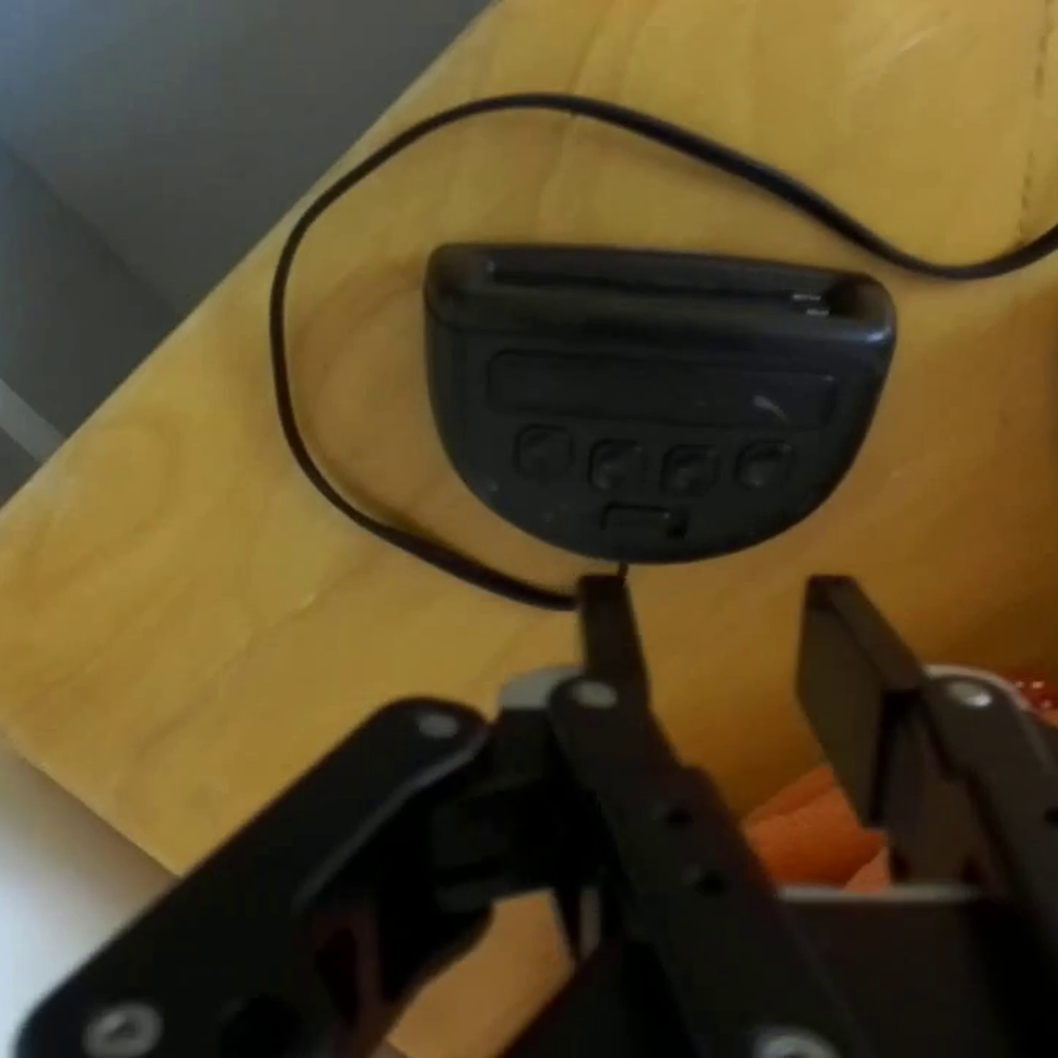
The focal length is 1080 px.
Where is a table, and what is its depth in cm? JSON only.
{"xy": [182, 588], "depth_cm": 27.7}
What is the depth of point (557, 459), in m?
0.23
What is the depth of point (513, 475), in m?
0.23
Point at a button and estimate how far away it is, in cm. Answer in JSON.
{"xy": [688, 469], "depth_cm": 22.3}
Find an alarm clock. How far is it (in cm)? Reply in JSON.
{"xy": [659, 404], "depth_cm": 21.9}
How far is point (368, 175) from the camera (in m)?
0.24
